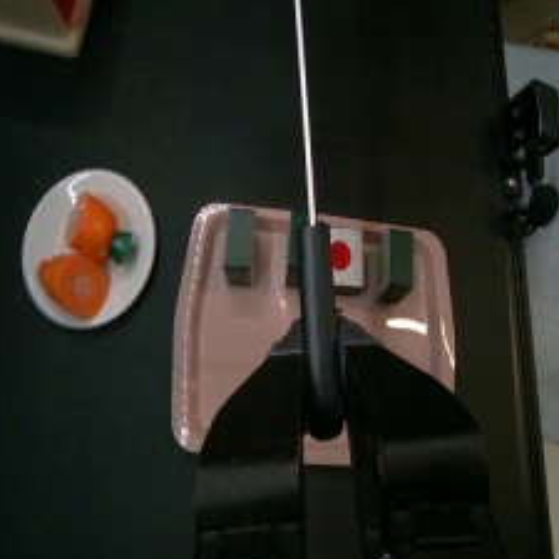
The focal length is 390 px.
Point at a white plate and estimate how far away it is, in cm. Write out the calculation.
Pixel: (43, 237)
Edges: (29, 219), (145, 277)
Span in pixels = √((145 - 29)² + (277 - 219)²) = 130 px
Real span ≈ 9.5 cm
Depth = focal length · real span / span in pixels = 390 · 9.5 / 130 = 28.5 cm
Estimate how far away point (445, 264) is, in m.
0.322
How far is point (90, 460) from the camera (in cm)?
27.7
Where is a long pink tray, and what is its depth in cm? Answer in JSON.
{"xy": [222, 331], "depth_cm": 30.1}
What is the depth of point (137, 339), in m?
0.297
